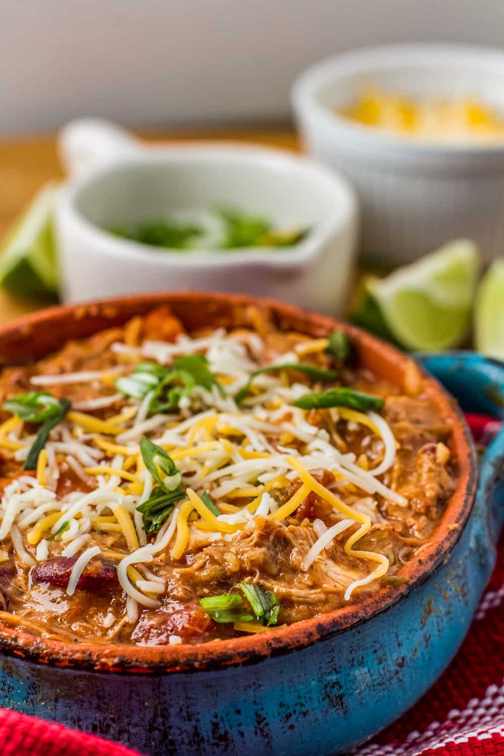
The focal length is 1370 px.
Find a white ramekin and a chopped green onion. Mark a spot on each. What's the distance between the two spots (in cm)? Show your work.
White ramekin: pixel (201, 187), depth ≈ 44.1 cm
Chopped green onion: pixel (168, 382), depth ≈ 31.3 cm
Difference in the image plane ≈ 6.3 cm
Depth difference = 44.1 - 31.3 = 12.8 cm
Straight-line distance = sqrt(difference in the image plane^2 + depth difference^2) = sqrt(6.3^2 + 12.8^2) = 14.3 cm
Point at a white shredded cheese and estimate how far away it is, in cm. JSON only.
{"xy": [325, 541], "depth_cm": 27.8}
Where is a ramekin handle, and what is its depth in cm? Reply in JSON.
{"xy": [93, 145], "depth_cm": 44.7}
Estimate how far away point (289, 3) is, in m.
0.535
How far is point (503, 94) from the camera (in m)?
0.476
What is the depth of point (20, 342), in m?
0.328
